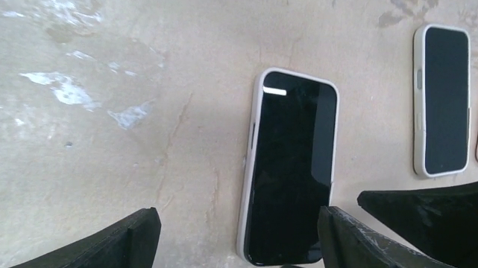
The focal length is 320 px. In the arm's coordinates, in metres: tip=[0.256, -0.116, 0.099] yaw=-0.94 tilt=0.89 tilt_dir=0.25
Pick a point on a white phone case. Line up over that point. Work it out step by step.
White phone case: at (257, 100)
Where the gripper would land: (192, 190)
Gap right in the picture ≈ 0.046 m
Gap up in the picture ≈ 0.066 m
Picture right, in the arm's axes = (cos(yaw), sin(yaw)) = (cos(-0.94), sin(-0.94)) = (0.590, -0.808)
Picture up, in the arm's axes = (-sin(yaw), cos(yaw)) = (0.808, 0.590)
Move = gap right × picture right + gap up × picture up = 0.046 × (0.590, -0.808) + 0.066 × (0.808, 0.590) = (0.080, 0.002) m
Target = tip + move = (0.256, -0.116) + (0.080, 0.002) = (0.336, -0.114) m
Distance to move = √(0.080² + 0.002²) = 0.080 m
Lined up to begin with (within 0.02 m)? 0.080 ≥ 0.02, so no
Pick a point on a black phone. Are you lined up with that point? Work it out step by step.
Black phone: at (441, 41)
Where the gripper would land: (192, 190)
Gap right in the picture ≈ 0.244 m
Gap up in the picture ≈ 0.139 m
Picture right, in the arm's axes = (cos(yaw), sin(yaw)) = (cos(-0.94), sin(-0.94)) = (0.590, -0.808)
Picture up, in the arm's axes = (-sin(yaw), cos(yaw)) = (0.808, 0.590)
Move = gap right × picture right + gap up × picture up = 0.244 × (0.590, -0.808) + 0.139 × (0.808, 0.590) = (0.256, -0.115) m
Target = tip + move = (0.256, -0.116) + (0.256, -0.115) = (0.512, -0.231) m
Distance to move = √(0.256² + (-0.115)²) = 0.281 m
Lined up (within 0.02 m)? 0.281 ≥ 0.02, so no
